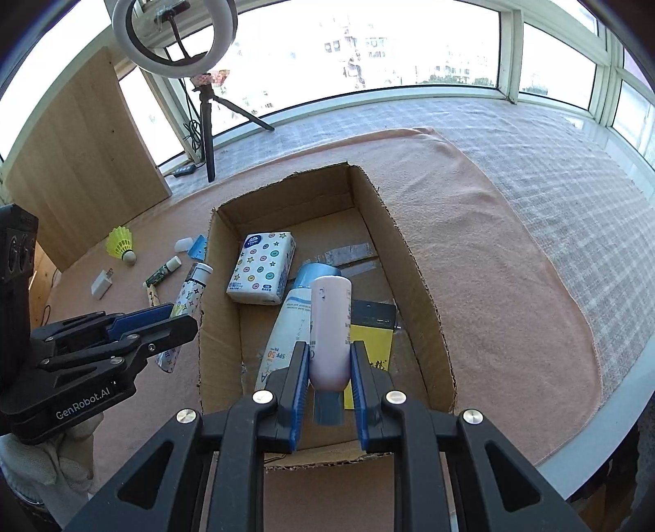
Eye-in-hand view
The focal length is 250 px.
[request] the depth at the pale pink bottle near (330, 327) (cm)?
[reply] Approximately 11.3 centimetres
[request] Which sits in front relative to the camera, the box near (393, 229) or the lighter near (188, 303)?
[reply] The lighter
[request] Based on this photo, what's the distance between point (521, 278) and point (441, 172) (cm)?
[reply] Approximately 18.8 centimetres
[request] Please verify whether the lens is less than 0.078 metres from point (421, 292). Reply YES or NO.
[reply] NO
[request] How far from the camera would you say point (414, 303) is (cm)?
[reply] Approximately 18.5 centimetres
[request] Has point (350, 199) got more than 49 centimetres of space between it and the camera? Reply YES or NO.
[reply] NO
